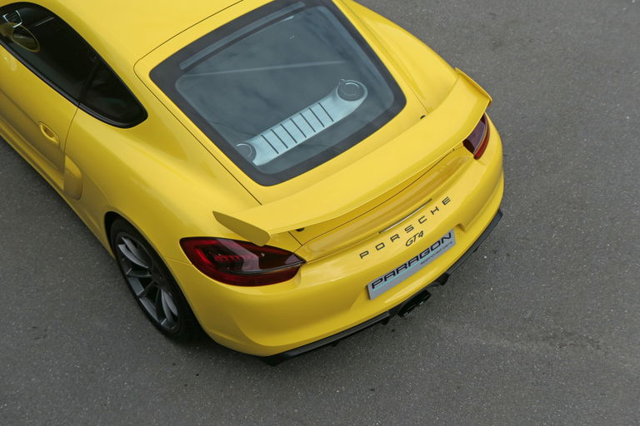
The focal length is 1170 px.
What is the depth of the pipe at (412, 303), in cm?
554.8
